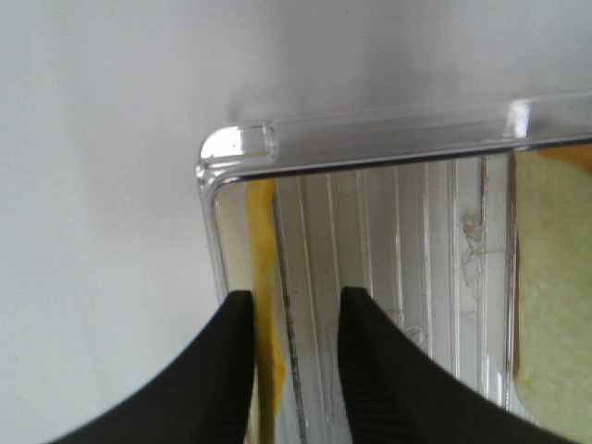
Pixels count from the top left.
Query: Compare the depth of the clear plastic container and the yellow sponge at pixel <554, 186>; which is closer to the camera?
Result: yellow sponge
